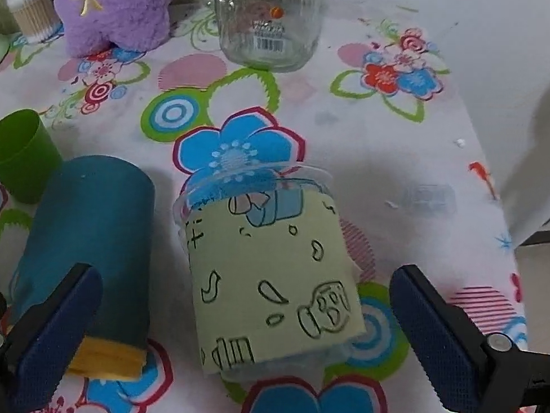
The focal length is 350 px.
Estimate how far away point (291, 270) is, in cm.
11.0
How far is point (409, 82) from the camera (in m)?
0.256
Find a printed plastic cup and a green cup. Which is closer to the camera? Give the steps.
Printed plastic cup: at (274, 294), depth ≈ 10.6 cm
Green cup: at (21, 156), depth ≈ 18.6 cm
Depths: 10.6 < 18.6
Closer: printed plastic cup
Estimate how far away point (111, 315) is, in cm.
12.2
